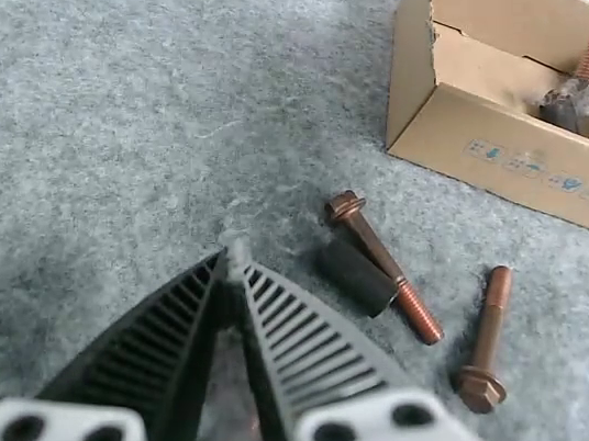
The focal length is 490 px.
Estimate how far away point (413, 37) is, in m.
0.286
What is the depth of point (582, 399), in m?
0.212
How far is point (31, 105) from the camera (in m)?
0.222
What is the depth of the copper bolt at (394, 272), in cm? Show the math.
Physical size ≈ 7.5 cm
Opposite edges: (336, 195), (443, 336)
Apparent size = √((443 - 336)² + (336 - 195)²) = 177 px
Depth = focal length · physical size / apparent size = 490 · 7.5 / 177 = 20.8 cm
